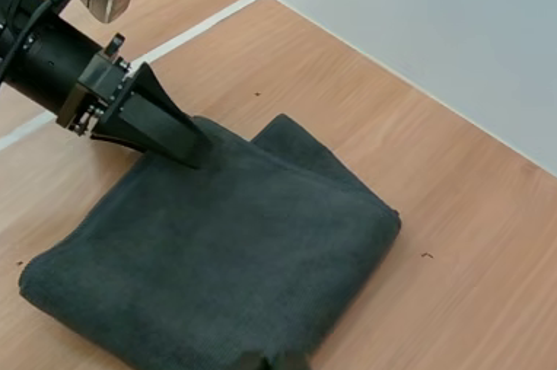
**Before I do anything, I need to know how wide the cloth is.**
about 21.9 cm

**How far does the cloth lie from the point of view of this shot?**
about 39.3 cm

